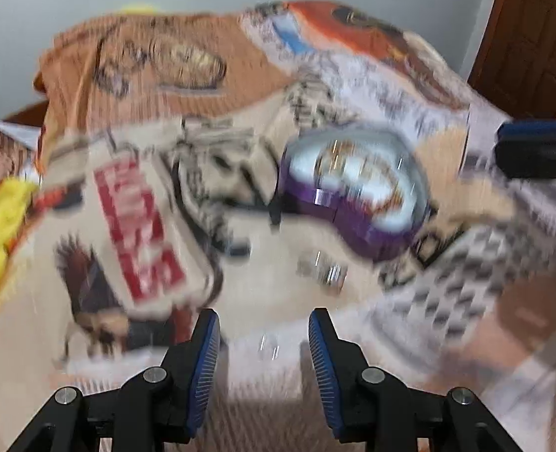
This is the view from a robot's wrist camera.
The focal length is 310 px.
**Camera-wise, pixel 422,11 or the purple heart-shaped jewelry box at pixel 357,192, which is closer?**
The purple heart-shaped jewelry box at pixel 357,192 is closest.

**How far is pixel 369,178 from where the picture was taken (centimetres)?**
Around 20.0 cm.

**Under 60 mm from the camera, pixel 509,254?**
No

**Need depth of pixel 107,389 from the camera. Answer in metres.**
Its depth is about 0.123 m.

